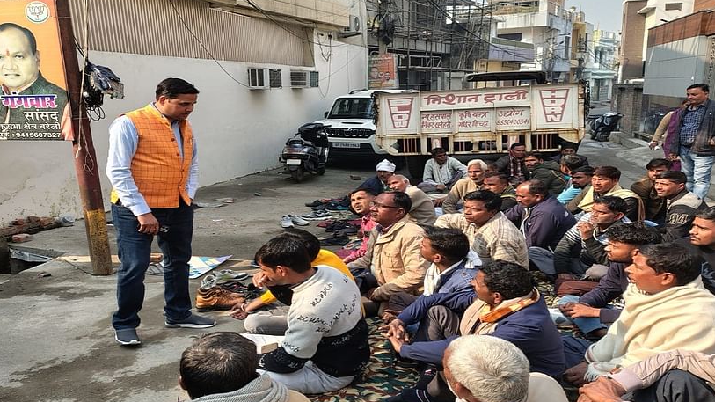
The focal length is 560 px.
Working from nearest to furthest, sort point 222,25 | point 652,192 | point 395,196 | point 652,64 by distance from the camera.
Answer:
1. point 395,196
2. point 652,192
3. point 222,25
4. point 652,64

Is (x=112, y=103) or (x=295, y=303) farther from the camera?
(x=112, y=103)

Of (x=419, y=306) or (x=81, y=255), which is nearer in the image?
(x=419, y=306)

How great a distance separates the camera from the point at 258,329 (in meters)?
3.59

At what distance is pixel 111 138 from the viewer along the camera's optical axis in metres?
3.44

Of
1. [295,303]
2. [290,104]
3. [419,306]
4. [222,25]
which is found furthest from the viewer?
[290,104]

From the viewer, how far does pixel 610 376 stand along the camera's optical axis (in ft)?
8.27

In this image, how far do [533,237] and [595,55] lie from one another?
6470 cm

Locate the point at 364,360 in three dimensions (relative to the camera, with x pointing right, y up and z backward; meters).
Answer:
(0.04, -0.88, -3.12)

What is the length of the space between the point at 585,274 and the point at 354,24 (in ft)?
43.7

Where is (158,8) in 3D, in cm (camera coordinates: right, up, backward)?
(-321, 311, -895)

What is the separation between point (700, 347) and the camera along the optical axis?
251 centimetres

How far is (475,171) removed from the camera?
6.68 meters

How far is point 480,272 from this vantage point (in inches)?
108

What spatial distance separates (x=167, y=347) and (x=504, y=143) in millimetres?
6868

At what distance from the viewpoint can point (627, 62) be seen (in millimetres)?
34691

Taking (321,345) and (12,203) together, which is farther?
(12,203)

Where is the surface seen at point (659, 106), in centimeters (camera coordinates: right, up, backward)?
(919, 287, -1764)

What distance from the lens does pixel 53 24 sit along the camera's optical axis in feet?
15.2

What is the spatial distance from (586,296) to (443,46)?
70.4 ft

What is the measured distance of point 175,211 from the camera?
3749 millimetres

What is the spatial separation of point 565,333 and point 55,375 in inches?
131

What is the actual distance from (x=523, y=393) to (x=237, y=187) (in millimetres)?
8928
